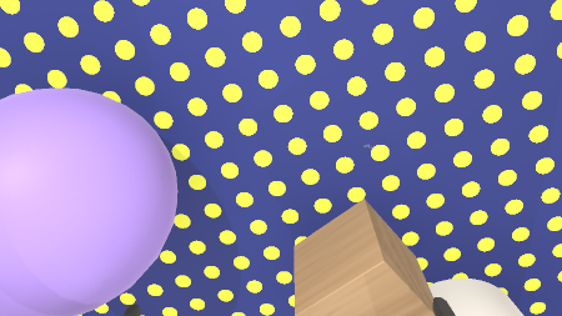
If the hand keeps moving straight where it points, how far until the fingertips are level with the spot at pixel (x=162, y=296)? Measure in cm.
3.9
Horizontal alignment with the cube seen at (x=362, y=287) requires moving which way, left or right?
right
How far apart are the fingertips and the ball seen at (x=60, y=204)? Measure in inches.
2.6
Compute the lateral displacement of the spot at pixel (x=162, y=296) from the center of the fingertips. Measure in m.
0.050 to the left
